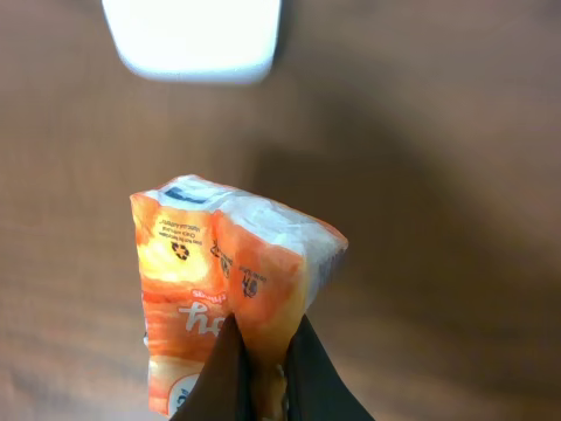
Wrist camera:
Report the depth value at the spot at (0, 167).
19.5 cm
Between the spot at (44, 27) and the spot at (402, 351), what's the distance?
27.5 cm
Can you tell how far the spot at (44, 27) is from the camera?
22.2 cm
